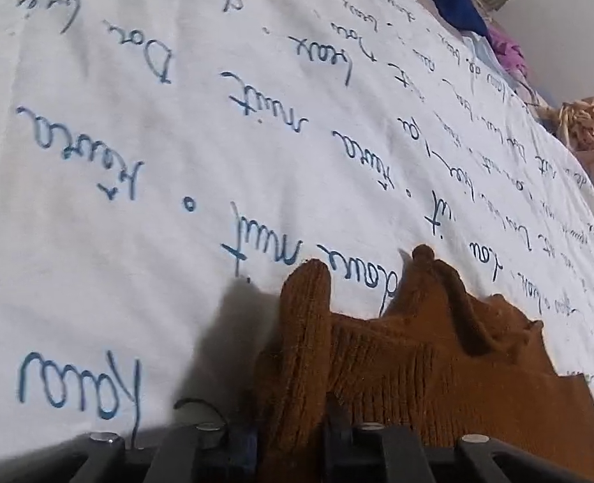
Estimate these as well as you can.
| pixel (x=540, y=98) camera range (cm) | 137.6 |
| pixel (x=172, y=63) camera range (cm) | 17.0 |
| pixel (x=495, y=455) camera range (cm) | 8.2 |
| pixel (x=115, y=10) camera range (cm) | 16.5 |
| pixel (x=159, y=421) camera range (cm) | 10.9 |
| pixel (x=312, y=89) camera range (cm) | 23.0 |
